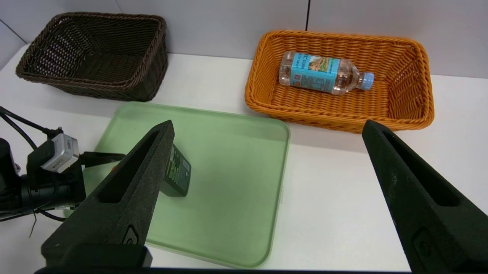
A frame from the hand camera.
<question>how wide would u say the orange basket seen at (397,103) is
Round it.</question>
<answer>0.19 m</answer>
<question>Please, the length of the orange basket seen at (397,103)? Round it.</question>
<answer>0.30 m</answer>
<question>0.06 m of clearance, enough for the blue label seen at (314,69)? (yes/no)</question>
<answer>no</answer>
